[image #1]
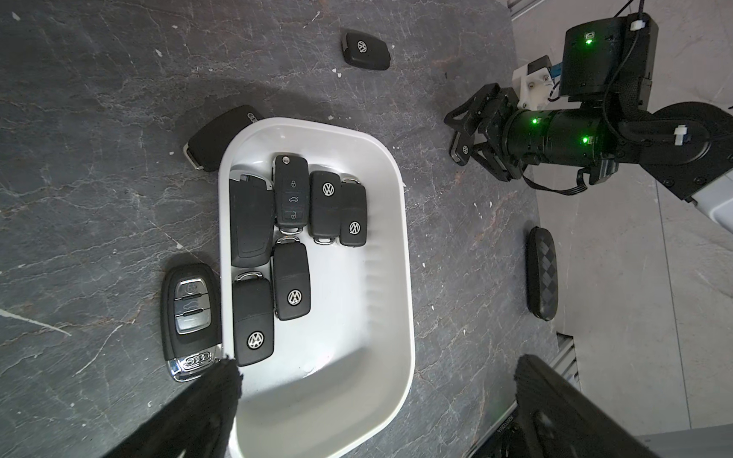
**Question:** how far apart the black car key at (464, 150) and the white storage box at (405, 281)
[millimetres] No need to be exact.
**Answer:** 249

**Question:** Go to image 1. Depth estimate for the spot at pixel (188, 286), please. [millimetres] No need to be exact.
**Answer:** 222

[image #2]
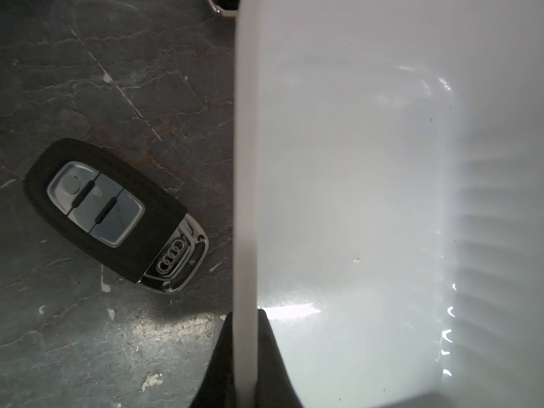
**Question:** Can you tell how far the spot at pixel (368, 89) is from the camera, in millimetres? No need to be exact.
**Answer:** 127

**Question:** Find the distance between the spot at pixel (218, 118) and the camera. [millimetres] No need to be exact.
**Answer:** 118

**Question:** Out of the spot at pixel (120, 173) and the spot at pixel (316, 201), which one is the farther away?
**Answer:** spot at pixel (316, 201)

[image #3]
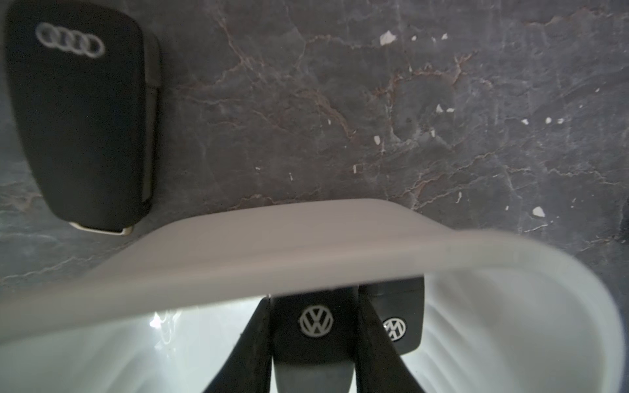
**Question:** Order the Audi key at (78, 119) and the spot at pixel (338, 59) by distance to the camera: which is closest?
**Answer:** Audi key at (78, 119)

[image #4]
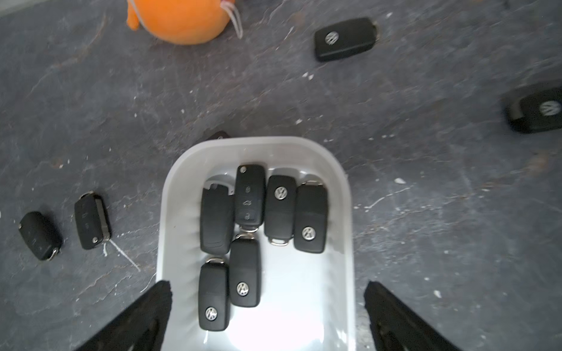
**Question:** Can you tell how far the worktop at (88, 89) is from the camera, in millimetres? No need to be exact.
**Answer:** 282

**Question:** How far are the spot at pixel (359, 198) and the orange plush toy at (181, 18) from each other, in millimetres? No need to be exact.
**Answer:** 252

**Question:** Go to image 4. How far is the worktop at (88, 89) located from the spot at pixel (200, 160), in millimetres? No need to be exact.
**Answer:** 250

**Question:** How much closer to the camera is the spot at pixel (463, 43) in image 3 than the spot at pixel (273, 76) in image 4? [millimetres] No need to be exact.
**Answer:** 150

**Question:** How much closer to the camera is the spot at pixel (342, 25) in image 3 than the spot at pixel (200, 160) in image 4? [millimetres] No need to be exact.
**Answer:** 104

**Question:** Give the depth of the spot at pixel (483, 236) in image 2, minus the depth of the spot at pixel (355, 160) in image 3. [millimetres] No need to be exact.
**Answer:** 41

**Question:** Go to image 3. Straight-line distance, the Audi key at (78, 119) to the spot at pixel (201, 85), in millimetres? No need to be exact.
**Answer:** 38

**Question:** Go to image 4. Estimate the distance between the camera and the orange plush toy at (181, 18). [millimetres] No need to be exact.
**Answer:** 195

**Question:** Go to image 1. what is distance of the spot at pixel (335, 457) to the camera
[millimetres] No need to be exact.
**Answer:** 228

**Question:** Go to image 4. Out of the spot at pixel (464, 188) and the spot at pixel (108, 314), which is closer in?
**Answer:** spot at pixel (464, 188)

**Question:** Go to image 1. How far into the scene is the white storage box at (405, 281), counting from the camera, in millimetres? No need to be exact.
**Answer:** 284

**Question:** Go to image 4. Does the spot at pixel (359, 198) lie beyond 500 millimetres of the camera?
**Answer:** no

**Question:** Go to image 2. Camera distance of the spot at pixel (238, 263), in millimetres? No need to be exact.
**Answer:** 62

